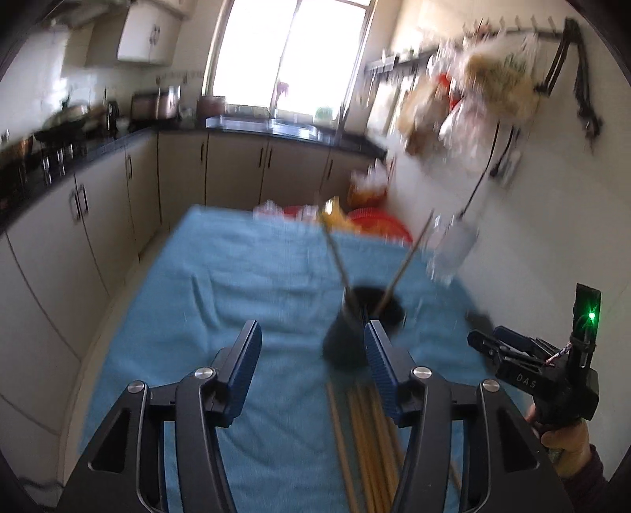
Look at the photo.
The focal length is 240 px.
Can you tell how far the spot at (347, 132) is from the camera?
Roughly 170.0 centimeters.
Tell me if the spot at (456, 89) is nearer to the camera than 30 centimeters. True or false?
False.
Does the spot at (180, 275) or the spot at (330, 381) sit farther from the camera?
The spot at (180, 275).
